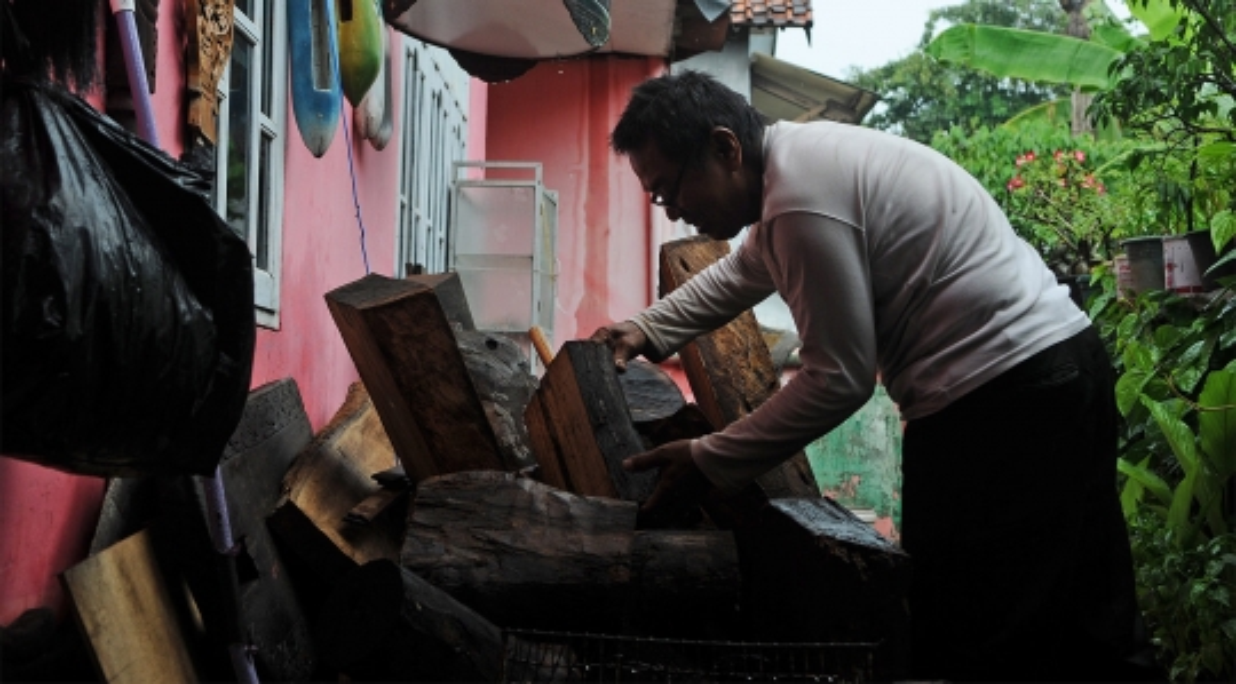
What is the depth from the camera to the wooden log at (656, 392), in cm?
450.4
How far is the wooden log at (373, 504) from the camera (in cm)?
384.2
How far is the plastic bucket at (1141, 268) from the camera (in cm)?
797.9
